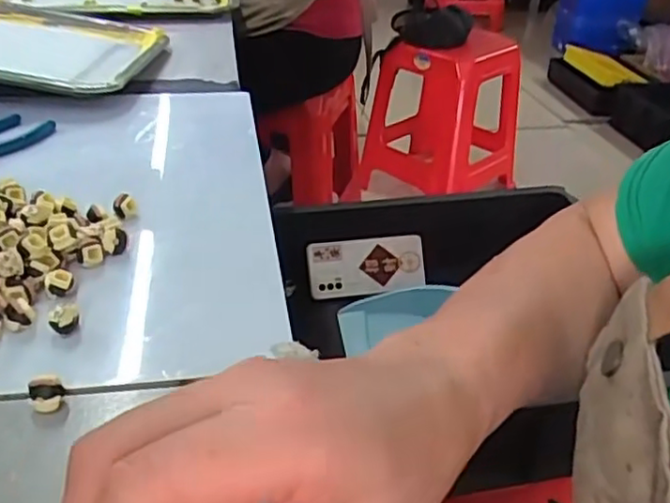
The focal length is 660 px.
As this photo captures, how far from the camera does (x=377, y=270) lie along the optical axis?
0.920m

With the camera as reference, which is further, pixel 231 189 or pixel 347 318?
pixel 347 318

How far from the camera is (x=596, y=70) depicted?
252.5 centimetres

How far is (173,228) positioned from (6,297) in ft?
0.418

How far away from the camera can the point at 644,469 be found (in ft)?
0.670

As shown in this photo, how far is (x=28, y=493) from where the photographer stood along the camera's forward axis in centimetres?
27.2

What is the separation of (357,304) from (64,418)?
570 millimetres

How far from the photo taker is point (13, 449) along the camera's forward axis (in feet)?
0.954

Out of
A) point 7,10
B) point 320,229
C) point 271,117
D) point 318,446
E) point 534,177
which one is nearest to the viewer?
point 318,446

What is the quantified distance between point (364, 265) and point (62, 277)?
57.8cm

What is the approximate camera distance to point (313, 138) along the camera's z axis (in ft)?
5.320

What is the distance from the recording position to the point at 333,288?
0.906 metres

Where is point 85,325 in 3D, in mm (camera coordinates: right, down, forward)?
(-137, 40, 359)

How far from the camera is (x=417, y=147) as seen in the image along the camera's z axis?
7.536 ft

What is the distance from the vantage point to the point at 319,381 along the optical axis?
0.185 meters

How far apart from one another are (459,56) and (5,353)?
5.189ft

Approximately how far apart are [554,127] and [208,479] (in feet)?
8.253

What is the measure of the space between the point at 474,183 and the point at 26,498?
5.768 feet

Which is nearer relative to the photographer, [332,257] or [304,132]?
[332,257]

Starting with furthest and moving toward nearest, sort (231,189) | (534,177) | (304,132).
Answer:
(534,177) → (304,132) → (231,189)

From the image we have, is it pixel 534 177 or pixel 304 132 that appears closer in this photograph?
pixel 304 132

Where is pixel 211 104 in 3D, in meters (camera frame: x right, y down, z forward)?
(-0.116, -0.138, 0.614)

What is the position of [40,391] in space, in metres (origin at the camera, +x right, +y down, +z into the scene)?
(-0.137, 0.065, 0.303)
